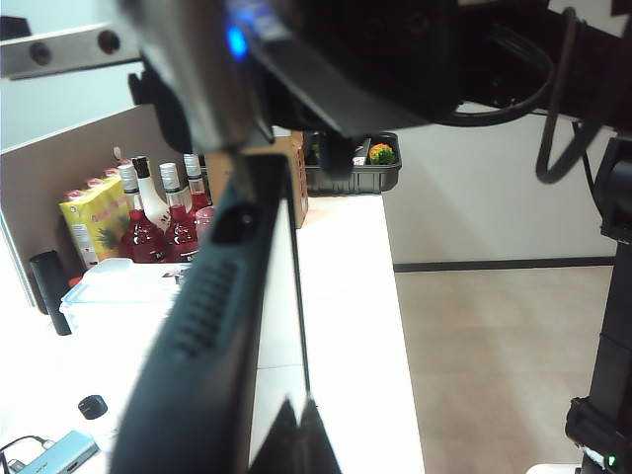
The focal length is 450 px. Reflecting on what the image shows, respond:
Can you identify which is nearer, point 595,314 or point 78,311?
point 78,311

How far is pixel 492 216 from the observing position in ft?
8.187

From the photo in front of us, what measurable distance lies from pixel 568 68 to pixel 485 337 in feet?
6.519

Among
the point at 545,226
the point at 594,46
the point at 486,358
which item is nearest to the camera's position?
the point at 594,46

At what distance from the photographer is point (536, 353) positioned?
1.929 m

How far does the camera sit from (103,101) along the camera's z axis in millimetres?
2168

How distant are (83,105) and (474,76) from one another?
2394 mm

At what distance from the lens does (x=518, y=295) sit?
2351mm

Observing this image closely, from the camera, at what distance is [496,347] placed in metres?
1.979

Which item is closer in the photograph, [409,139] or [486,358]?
[486,358]

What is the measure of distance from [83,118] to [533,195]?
7.691 feet

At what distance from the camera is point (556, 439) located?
4.989 ft

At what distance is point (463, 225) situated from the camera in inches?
99.67

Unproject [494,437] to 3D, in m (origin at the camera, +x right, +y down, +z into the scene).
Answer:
(0.581, 0.684, 1.542)

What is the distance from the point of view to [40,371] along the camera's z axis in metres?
0.777

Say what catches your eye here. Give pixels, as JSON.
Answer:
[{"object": "charging port", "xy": [234, 226]}, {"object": "black phone", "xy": [207, 337]}]

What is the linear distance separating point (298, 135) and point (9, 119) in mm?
1786

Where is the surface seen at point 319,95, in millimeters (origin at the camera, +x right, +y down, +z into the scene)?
(-1, -29, 92)
